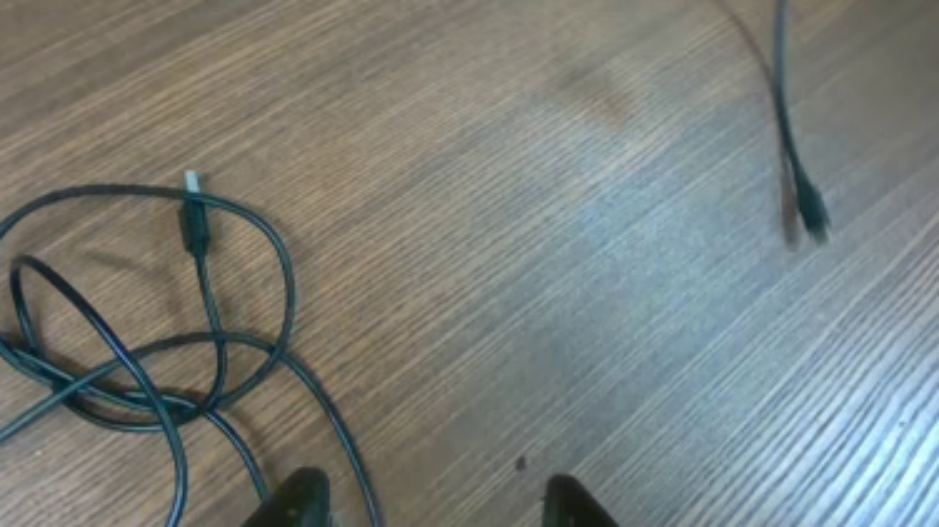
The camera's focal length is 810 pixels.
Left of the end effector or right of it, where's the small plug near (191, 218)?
left
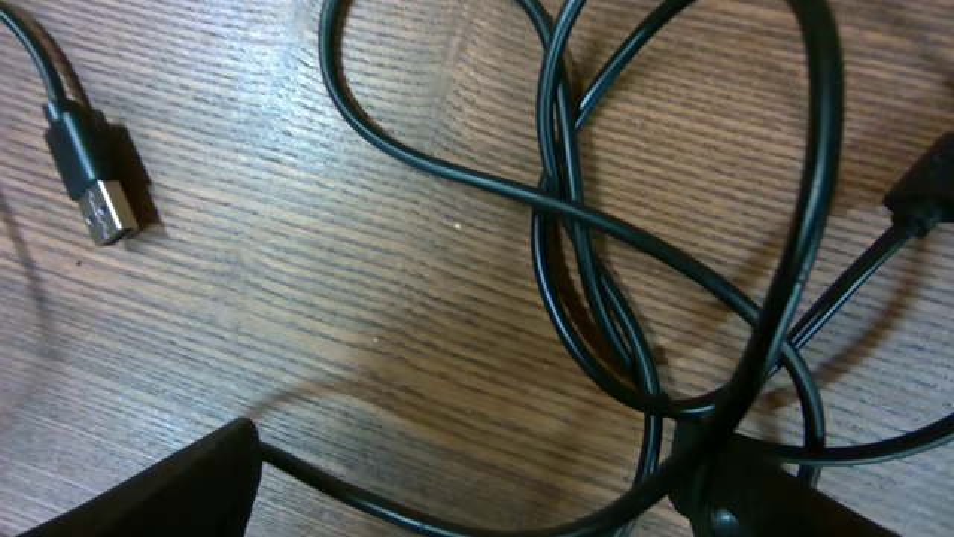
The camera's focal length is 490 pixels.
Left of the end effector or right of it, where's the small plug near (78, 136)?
left
